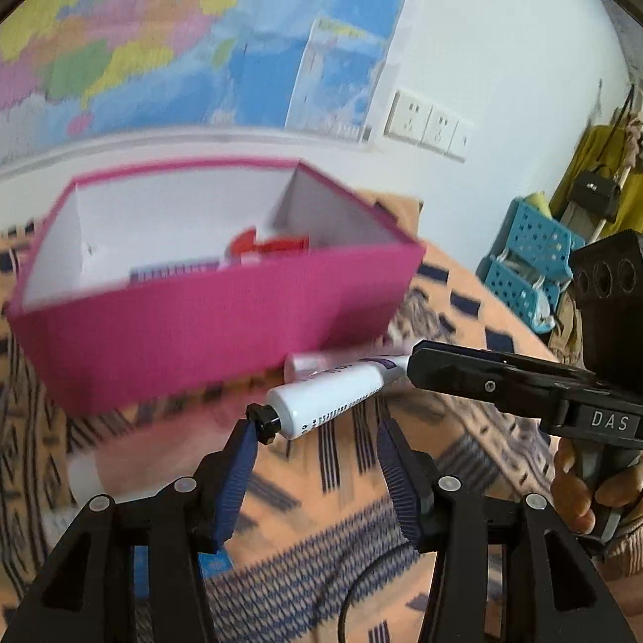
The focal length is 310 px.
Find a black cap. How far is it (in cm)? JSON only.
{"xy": [263, 421], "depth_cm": 11.2}
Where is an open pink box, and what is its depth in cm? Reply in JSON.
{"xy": [218, 337], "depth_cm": 18.6}
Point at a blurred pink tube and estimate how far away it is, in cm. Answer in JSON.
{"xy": [119, 455], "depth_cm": 14.4}
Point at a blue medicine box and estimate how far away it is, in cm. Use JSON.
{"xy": [213, 564], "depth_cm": 12.2}
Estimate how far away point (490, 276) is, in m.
0.854
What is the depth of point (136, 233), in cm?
30.9
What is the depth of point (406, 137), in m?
0.425
